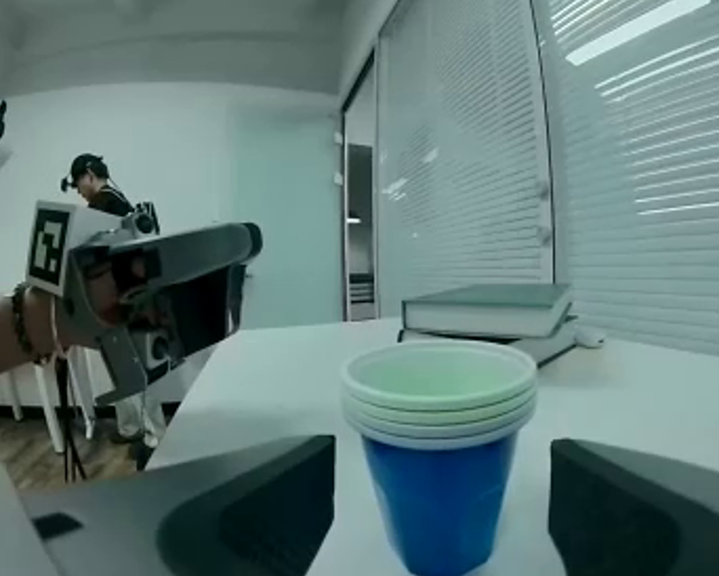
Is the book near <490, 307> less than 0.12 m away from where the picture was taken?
No

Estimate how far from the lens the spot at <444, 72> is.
0.94 m

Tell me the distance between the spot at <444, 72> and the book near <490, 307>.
1.01 m

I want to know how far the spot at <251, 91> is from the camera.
2.35 m

